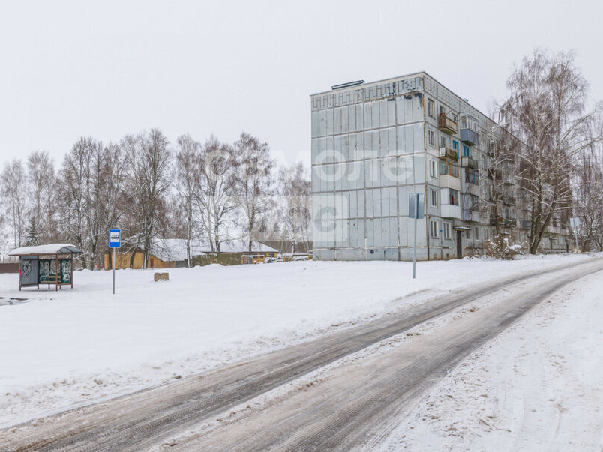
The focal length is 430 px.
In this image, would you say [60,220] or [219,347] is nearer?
[219,347]

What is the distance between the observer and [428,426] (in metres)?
3.64

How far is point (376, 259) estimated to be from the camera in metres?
35.4

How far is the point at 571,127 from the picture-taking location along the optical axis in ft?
99.0

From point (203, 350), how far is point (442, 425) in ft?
13.1

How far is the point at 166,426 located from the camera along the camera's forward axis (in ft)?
12.6

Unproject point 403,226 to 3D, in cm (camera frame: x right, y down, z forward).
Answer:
(827, 6, 3464)

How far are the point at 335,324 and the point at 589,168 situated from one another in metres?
30.3

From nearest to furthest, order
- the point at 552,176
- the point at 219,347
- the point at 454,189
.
1. the point at 219,347
2. the point at 552,176
3. the point at 454,189

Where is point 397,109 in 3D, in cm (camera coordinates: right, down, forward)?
(801, -972, 3565)

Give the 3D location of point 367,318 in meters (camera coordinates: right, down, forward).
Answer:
(1.42, 1.99, 9.19)

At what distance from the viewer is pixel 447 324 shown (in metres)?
8.05

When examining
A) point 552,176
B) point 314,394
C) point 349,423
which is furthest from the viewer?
point 552,176

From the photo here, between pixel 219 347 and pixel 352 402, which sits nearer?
pixel 352 402

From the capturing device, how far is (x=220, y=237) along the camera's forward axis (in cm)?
4180

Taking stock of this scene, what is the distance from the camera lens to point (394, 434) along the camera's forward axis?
3.54 metres

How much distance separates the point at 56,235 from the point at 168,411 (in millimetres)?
42727

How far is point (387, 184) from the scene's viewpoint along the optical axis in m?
35.8

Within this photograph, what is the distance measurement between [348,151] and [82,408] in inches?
1382

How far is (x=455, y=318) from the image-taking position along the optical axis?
28.5 feet

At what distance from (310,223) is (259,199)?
60.5 feet

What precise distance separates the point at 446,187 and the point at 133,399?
1369 inches

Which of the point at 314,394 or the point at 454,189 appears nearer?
the point at 314,394
